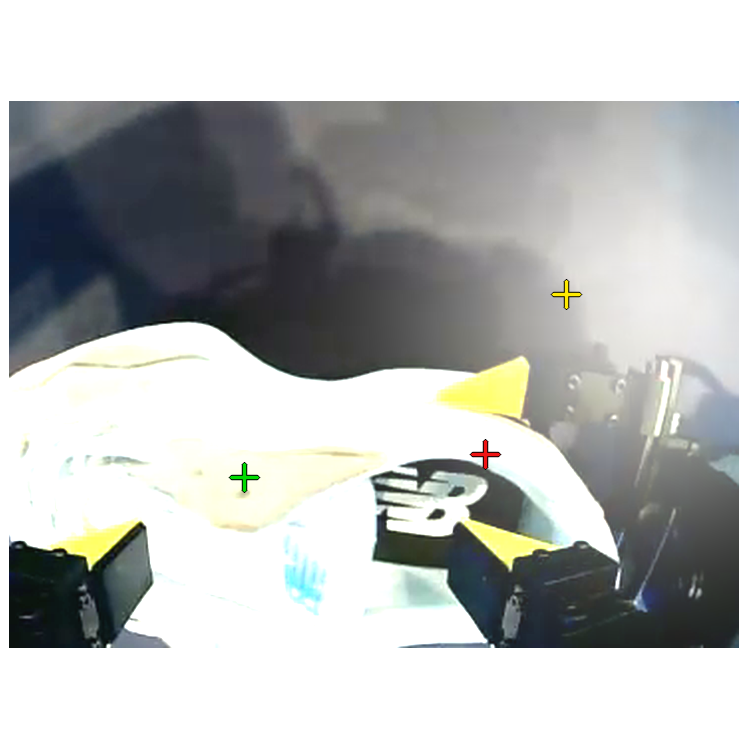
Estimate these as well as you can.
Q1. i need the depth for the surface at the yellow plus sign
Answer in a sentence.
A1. The distance from the camera to the surface at the yellow plus sign is 20 cm.

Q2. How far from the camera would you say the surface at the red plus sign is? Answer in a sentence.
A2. The range from the camera to the surface at the red plus sign is 12 cm.

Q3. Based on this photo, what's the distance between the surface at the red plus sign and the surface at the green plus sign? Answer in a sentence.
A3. The Euclidean distance from the surface at the red plus sign to the surface at the green plus sign measures 7 cm.

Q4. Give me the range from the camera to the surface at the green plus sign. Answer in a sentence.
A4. The distance between the lens and the surface at the green plus sign is 10 cm.

